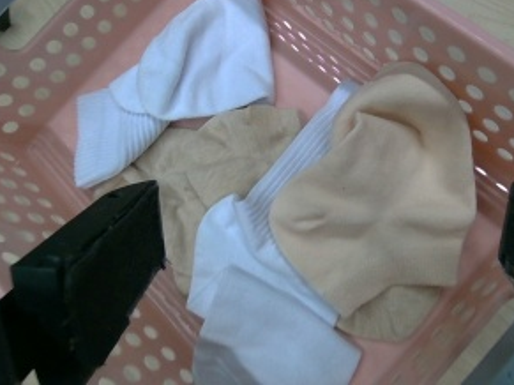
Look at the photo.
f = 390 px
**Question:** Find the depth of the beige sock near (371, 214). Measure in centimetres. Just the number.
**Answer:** 18.9

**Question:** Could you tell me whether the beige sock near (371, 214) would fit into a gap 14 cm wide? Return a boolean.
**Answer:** True

